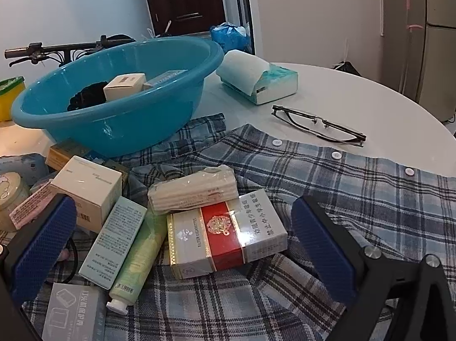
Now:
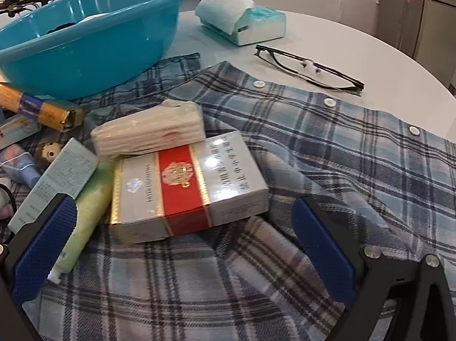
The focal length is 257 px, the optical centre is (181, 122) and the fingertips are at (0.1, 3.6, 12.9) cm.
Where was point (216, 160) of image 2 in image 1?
[247, 214]
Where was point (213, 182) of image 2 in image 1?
[246, 230]
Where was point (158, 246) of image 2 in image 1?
[205, 279]
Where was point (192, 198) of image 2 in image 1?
[232, 243]
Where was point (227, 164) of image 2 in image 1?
[256, 216]
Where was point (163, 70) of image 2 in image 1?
[193, 131]
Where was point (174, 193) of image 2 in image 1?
[217, 240]
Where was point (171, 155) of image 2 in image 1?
[212, 210]
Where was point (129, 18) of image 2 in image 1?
[171, 92]
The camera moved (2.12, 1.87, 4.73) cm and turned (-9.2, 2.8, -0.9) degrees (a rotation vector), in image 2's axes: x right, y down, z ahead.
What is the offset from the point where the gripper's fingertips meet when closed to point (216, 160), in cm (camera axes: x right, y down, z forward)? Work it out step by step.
In image 1: (247, 214)
Lens distortion: too large to triangulate
Depth by eye: about 15.1 cm
Right of the camera = (x - centre x) * depth / focal length = (216 - 181) * 15.1 / 257 = 2.1 cm
Down from the camera = (y - centre y) * depth / focal length = (160 - 122) * 15.1 / 257 = 2.2 cm
From the fingertips = (right, down, depth) - fingertips = (2.1, 2.2, 15.1) - (0.1, 3.6, 12.9) = (2.0, -1.4, 2.2) cm
Between the fingers? no
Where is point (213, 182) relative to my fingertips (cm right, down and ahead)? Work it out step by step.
In image 1: (246, 230)
Lens distortion: too large to triangulate
Depth by eye: about 13.8 cm
Right of the camera = (x - centre x) * depth / focal length = (213 - 181) * 13.8 / 257 = 1.7 cm
Down from the camera = (y - centre y) * depth / focal length = (182 - 122) * 13.8 / 257 = 3.2 cm
From the fingertips = (right, down, depth) - fingertips = (1.7, 3.2, 13.8) - (0.1, 3.6, 12.9) = (1.6, -0.4, 0.9) cm
Between the fingers? maybe
